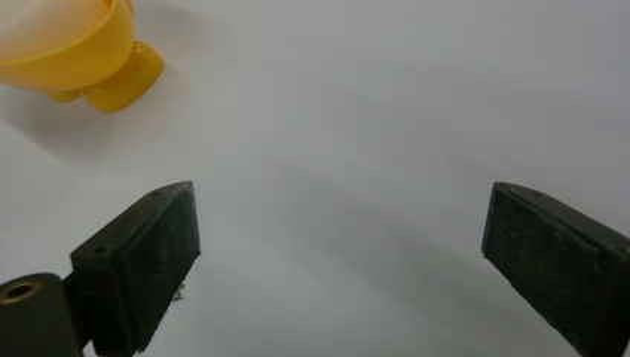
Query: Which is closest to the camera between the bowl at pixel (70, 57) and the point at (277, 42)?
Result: The bowl at pixel (70, 57), by the look of it.
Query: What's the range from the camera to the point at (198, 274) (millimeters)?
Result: 143 mm from the camera.
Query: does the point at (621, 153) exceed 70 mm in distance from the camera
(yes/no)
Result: Yes
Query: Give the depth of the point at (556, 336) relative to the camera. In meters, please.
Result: I'd estimate 0.109 m.
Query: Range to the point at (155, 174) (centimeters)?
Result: Roughly 17.1 cm from the viewpoint.
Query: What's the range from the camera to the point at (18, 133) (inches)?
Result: Maybe 8.1 in.
